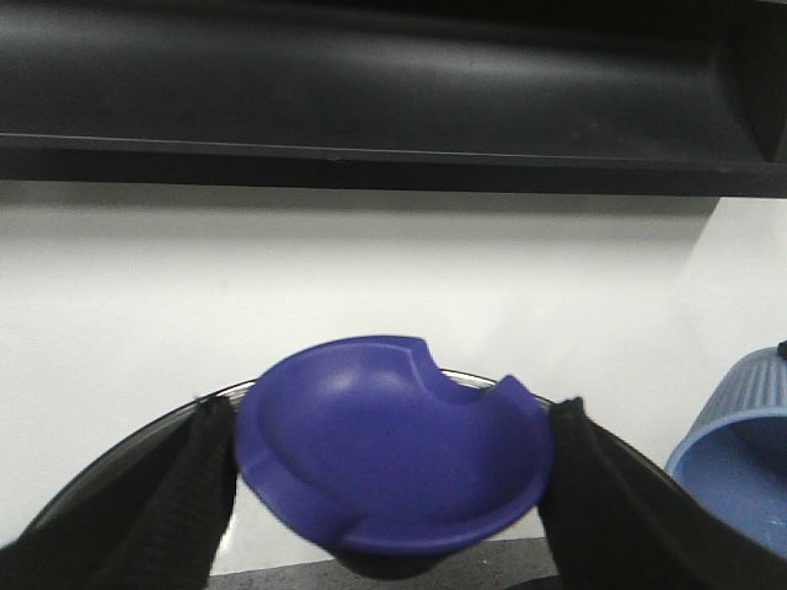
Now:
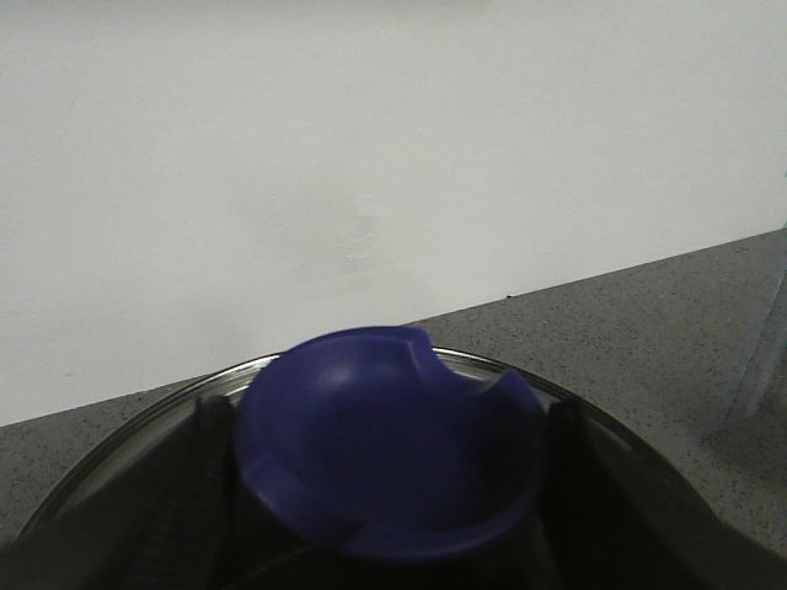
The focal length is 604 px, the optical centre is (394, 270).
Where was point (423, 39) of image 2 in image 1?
[625, 297]
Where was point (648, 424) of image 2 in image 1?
out of view
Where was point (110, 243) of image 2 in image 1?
hidden
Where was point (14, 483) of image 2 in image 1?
out of view
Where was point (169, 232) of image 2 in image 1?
hidden
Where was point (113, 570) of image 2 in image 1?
on the gripper
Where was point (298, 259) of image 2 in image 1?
hidden
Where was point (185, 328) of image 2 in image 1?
hidden
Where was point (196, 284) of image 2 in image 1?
hidden
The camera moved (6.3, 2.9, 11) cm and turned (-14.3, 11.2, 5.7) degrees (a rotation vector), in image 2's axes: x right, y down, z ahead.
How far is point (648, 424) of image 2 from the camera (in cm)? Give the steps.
Match in image 1: out of view, so can't triangulate
Estimated depth ≈ 39.4 cm
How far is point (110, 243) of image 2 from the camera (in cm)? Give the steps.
Match in image 1: hidden, so can't triangulate
Estimated depth ≈ 34.7 cm
